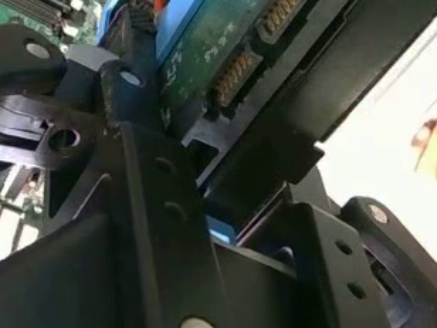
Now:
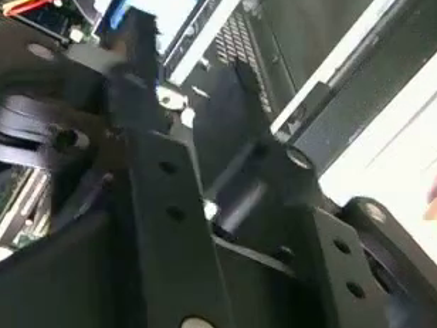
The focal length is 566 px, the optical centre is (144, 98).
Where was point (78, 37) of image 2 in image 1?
[79, 6]
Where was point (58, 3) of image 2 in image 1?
out of view
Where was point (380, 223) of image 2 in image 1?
on the gripper
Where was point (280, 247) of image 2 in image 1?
on the gripper
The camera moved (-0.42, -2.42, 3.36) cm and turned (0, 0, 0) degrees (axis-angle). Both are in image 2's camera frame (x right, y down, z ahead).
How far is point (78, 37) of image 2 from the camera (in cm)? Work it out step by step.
Match in image 1: (79, 6)
Lens distortion: small
Corrected for the turn = (79, 6) rotated by (0, 0, 0) degrees = (79, 6)
Parallax in y = 6 - 37 = -31 px
Pixels from centre = 6 - 98 = -92 px
Depth = (focal length * move down - pixels from centre * move ahead) / parallax = (566 * (-2.42) - (-92) * 3.36) / (-31) = (-1369.72 - (-309.12)) / (-31) = -1060.6 / (-31) = 34.2 cm
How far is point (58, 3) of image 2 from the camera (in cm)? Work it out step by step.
Match in image 1: out of view, so can't triangulate
Depth by eye: about 33.8 cm
